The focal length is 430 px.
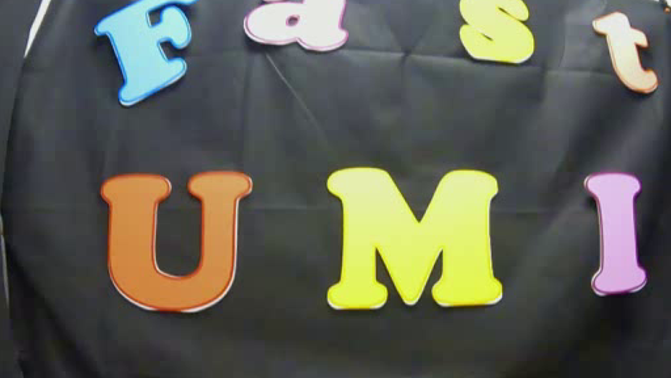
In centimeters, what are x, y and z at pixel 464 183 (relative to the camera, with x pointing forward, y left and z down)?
(75.7, -24.0, -1.7)

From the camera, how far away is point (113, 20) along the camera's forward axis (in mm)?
829

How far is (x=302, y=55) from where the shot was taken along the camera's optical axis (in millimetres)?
812

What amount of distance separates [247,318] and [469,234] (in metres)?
0.44

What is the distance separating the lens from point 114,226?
0.73 m

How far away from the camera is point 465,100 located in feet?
2.63

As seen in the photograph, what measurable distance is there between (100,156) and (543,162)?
89.8 centimetres

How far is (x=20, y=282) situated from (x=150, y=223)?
0.36 m

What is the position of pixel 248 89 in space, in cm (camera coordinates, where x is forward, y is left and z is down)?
(79.9, 17.1, -22.6)

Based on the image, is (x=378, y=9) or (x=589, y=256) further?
(x=378, y=9)

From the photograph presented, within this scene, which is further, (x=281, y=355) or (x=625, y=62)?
(x=625, y=62)

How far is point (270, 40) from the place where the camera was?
32.61 inches

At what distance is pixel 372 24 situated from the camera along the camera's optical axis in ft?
2.74

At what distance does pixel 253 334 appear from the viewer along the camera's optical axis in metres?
0.69

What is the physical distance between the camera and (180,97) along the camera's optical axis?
795 millimetres

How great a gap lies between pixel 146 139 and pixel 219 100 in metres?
0.17

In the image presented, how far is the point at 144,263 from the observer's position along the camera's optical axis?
2.355 feet

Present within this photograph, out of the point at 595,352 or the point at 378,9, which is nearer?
the point at 595,352

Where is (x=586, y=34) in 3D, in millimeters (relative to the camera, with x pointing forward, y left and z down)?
(811, -585, -448)

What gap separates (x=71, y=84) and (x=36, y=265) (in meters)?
0.45

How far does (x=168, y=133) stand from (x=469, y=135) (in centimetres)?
59.0
